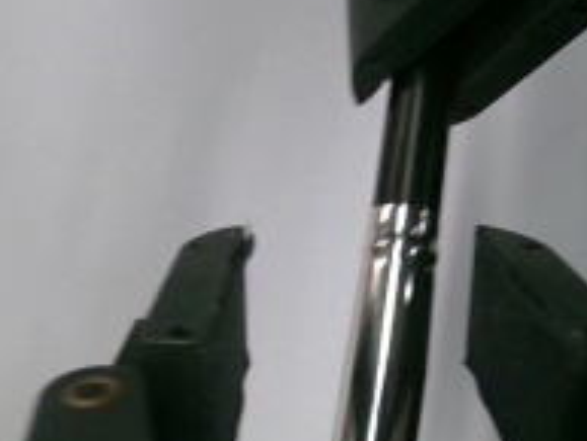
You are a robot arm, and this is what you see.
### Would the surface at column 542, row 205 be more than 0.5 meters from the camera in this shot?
no

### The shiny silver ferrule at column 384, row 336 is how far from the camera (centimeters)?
10.1 centimeters

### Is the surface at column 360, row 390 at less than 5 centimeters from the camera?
no

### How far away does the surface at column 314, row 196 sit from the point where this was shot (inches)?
9.2 inches

